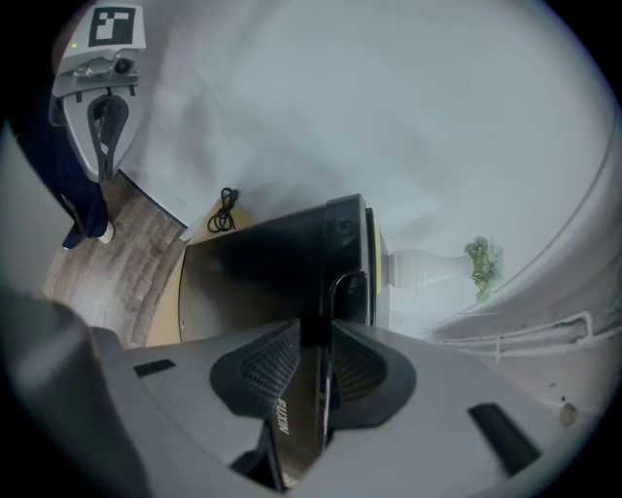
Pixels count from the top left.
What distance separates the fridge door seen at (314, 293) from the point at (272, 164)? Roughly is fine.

Approximately 16 in

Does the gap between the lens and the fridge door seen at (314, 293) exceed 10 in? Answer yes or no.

No

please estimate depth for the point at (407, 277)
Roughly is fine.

Approximately 12 in

